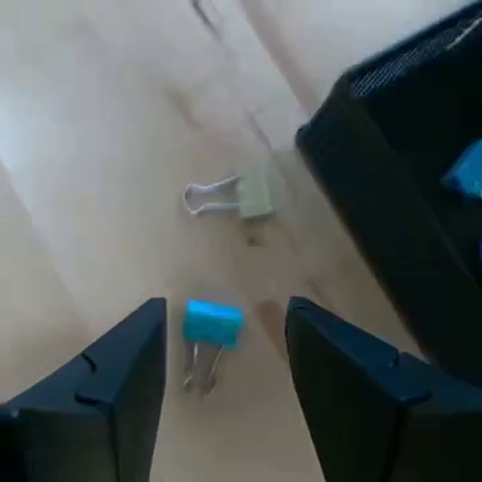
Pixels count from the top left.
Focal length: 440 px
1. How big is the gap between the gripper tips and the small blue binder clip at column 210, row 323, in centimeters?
1.2 centimeters
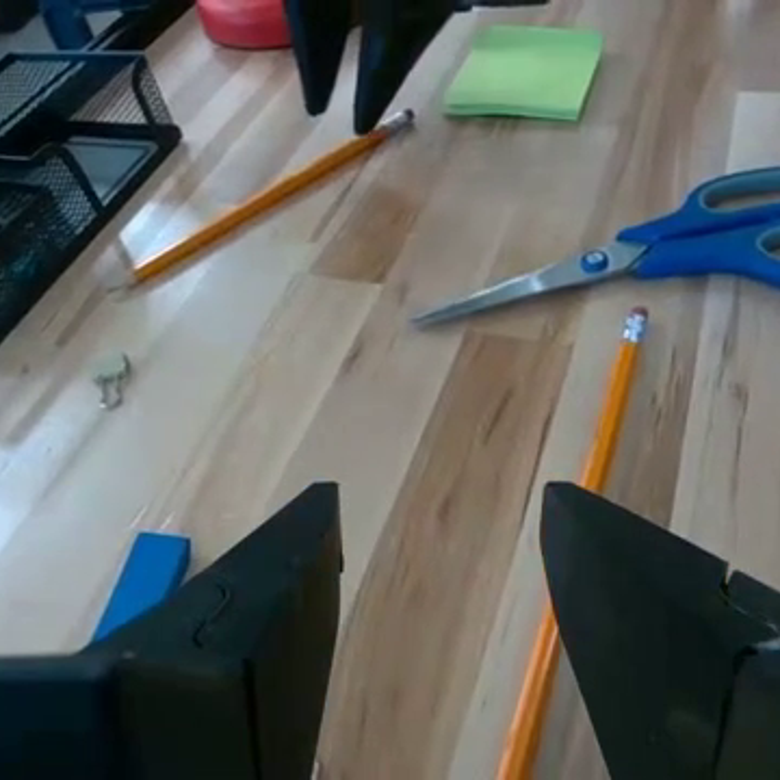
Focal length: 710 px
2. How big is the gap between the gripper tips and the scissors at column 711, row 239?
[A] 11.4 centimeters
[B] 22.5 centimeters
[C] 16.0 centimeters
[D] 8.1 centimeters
B
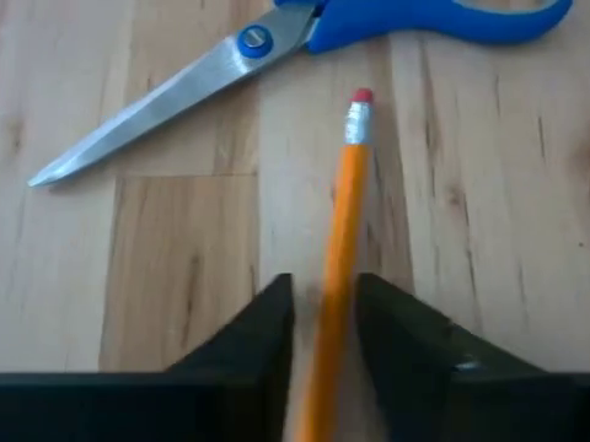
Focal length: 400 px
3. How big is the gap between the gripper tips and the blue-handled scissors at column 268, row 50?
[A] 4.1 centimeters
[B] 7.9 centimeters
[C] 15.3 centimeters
B
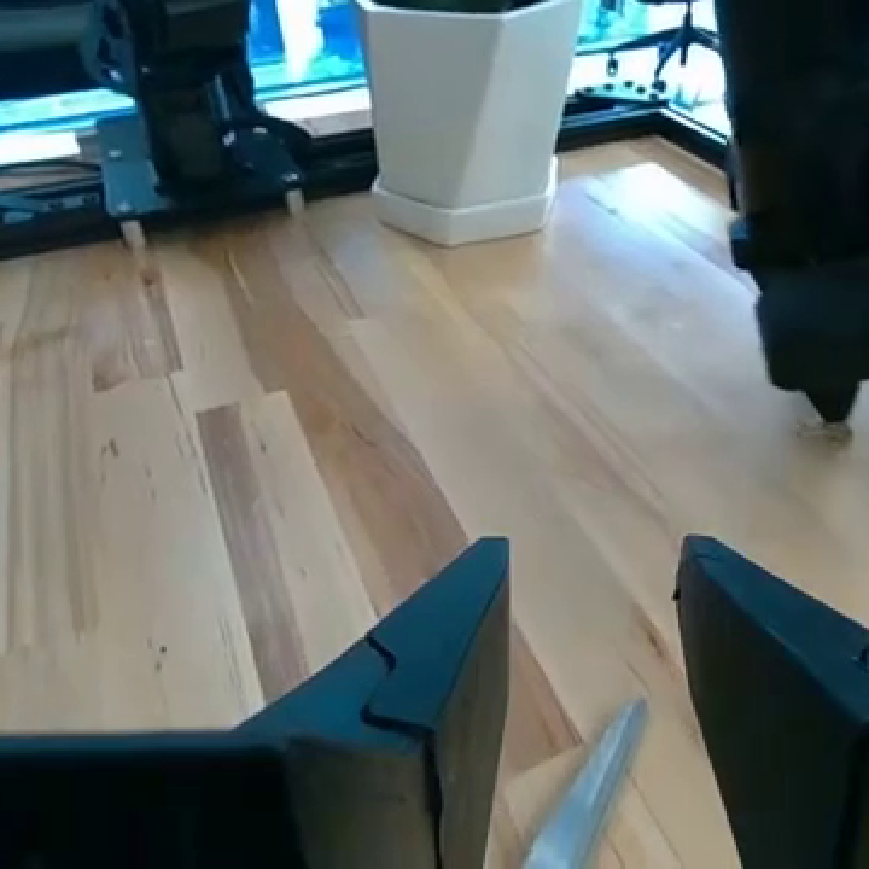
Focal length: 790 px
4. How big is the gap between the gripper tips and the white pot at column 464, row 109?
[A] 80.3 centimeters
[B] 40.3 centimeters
B
